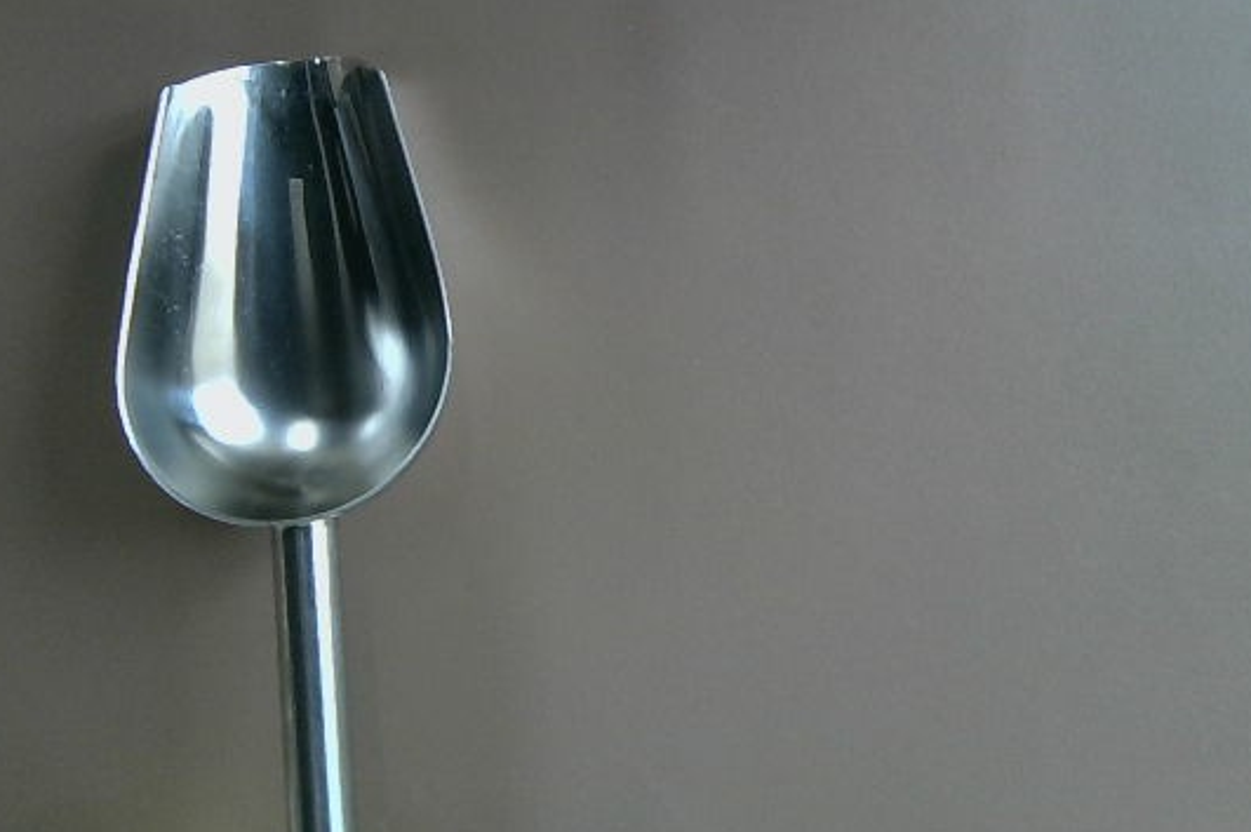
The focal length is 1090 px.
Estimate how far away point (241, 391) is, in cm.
32.8
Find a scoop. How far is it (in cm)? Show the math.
Pixel: (281, 320)
Endpoints: (128, 437), (403, 469)
Apparent span = √((403 - 128)² + (469 - 437)²) = 277 px
Actual span ≈ 7.8 cm
Depth = focal length × actual span / apparent span = 1090 × 7.8 / 277 = 30.7 cm
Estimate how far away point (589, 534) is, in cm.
35.6
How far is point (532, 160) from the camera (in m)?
0.36
